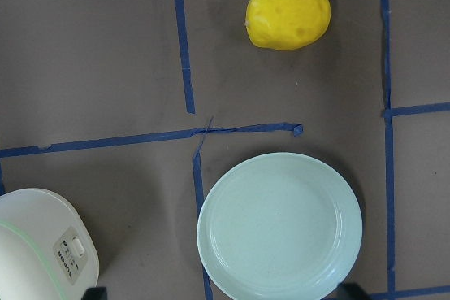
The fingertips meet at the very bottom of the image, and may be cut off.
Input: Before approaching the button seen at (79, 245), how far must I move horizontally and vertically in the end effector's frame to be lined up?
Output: 13.4 cm to the left / 5.9 cm down
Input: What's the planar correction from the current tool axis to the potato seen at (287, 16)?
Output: 8.5 cm to the right / 18.1 cm up
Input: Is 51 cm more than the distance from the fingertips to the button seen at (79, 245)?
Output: yes
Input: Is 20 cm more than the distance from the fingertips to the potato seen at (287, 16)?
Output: no
